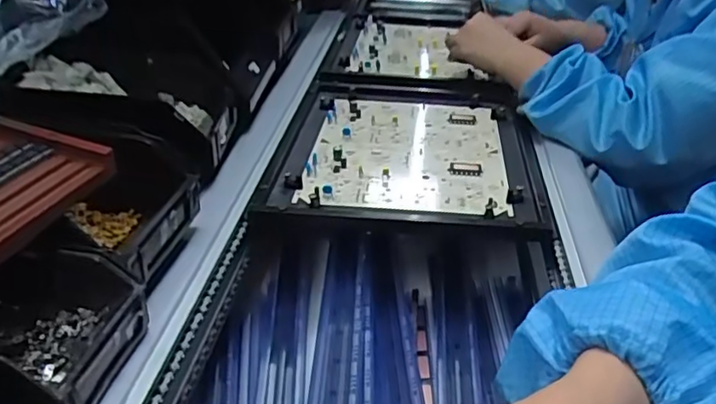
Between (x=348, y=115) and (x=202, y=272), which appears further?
(x=348, y=115)

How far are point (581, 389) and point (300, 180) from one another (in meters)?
0.40

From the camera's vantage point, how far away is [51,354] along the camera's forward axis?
38.8 centimetres

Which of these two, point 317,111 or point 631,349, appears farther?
point 317,111

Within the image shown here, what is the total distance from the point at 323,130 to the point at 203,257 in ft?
0.91

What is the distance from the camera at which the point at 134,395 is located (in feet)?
1.22

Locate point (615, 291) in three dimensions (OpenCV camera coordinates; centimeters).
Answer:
(12.9, 4.5, 28.7)

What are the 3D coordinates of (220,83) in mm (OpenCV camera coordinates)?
(-146, -125, 674)

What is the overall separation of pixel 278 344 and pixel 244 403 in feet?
0.25

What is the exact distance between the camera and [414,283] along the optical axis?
1.911 feet

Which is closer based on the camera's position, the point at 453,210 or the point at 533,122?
the point at 453,210

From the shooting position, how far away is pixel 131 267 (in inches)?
16.14

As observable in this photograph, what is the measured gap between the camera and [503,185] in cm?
60.4

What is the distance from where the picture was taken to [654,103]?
0.61m

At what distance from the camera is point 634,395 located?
254 millimetres

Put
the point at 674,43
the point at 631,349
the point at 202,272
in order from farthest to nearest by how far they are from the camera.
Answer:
1. the point at 674,43
2. the point at 202,272
3. the point at 631,349

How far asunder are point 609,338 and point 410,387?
23.5 cm

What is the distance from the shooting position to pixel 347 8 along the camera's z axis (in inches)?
46.19

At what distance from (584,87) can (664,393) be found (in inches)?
18.51

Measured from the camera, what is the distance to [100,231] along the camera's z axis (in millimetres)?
510

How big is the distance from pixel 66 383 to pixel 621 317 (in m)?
0.29

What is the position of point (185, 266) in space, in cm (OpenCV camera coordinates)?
(-13.4, 5.1, 48.4)

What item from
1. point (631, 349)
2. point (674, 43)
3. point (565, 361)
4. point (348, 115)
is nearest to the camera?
point (631, 349)
